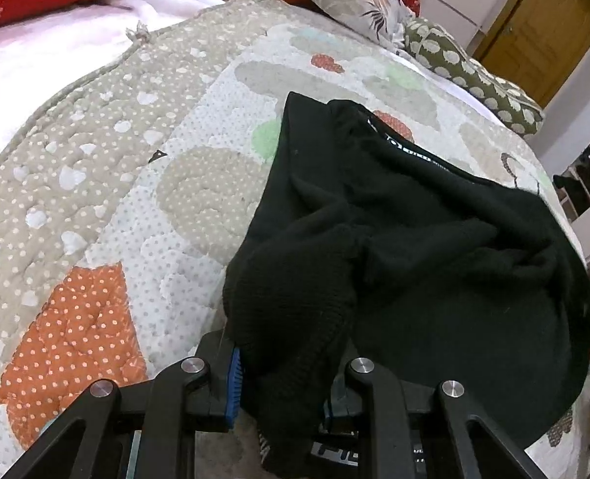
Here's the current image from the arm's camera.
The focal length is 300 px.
point (x=182, y=282) distance from lens:
0.14 m
viewer distance to point (x=152, y=297):
0.13 m
distance from camera to point (x=97, y=95):
0.17 m
depth at point (x=286, y=190):
0.19 m
true distance point (x=152, y=297) to point (x=286, y=190):
0.10 m
closer one (point (x=114, y=38), point (x=67, y=106)):
point (x=67, y=106)
range to point (x=195, y=247):
0.15 m
